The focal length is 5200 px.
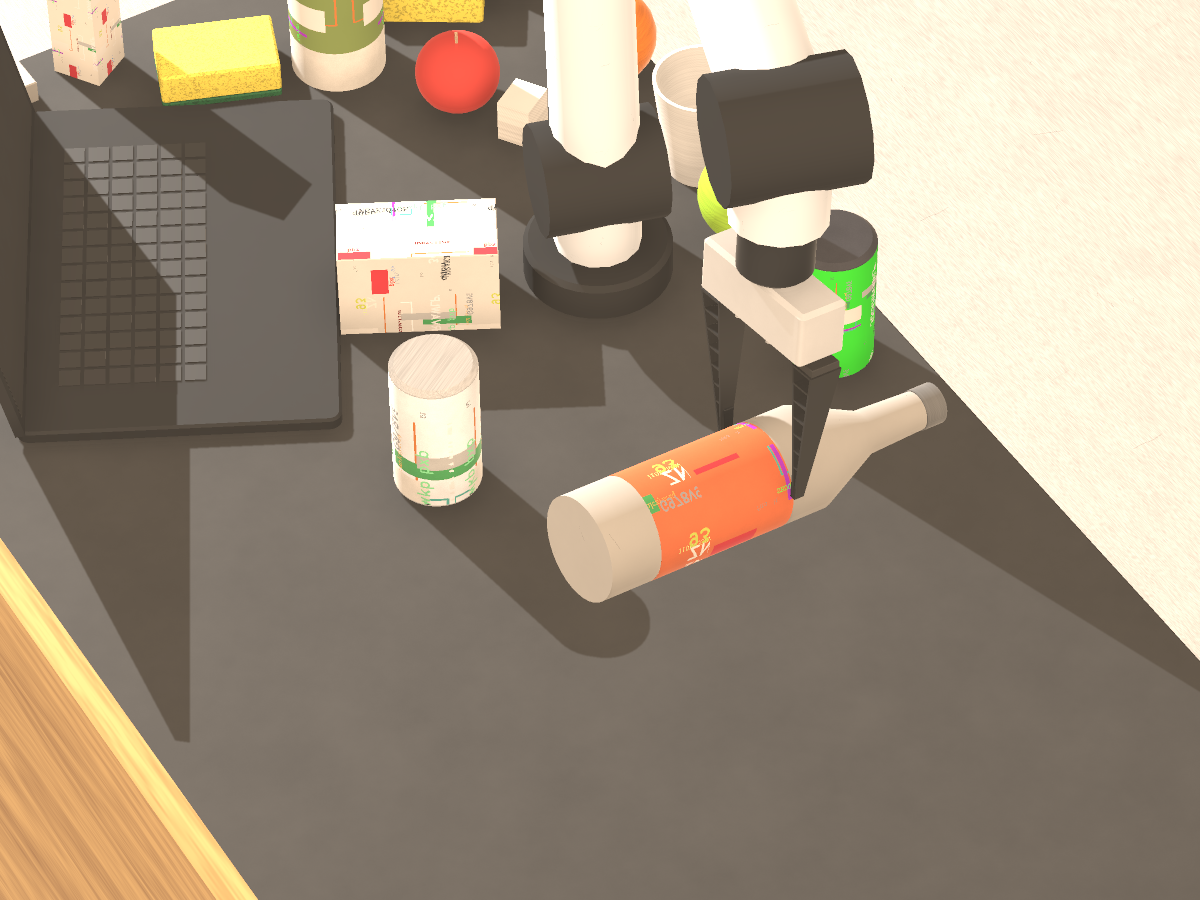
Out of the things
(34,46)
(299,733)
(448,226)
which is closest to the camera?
(299,733)

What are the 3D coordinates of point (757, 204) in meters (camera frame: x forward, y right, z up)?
(3.363, 0.102, 0.159)

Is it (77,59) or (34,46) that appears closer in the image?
(77,59)

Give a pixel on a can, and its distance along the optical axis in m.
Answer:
[435,419], 3.771 m

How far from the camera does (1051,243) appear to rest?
5116 mm

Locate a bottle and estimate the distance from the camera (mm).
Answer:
[717,493], 3475 mm

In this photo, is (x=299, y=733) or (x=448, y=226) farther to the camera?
(x=448, y=226)

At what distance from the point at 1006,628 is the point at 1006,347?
1.29 m

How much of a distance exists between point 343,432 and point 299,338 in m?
0.10

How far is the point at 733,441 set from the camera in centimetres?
350.1

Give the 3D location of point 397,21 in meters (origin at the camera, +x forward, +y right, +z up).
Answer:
(4.215, -0.164, 0.348)

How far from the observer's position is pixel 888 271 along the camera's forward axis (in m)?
5.09

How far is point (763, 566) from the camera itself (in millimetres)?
3799

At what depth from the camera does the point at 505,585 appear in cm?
378.8

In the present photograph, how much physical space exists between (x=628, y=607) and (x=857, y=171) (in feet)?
1.76

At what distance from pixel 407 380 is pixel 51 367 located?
32.3 centimetres

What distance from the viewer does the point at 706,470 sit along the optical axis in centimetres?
347.8

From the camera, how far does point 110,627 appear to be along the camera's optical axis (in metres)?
3.76

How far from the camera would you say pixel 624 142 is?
12.768ft
